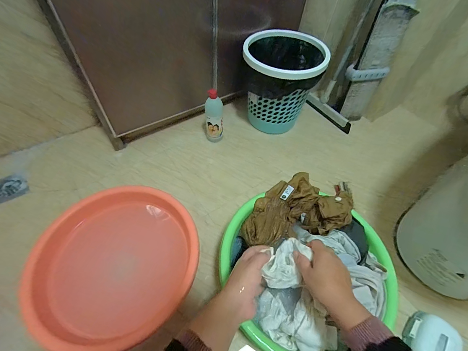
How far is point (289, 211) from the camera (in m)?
0.501
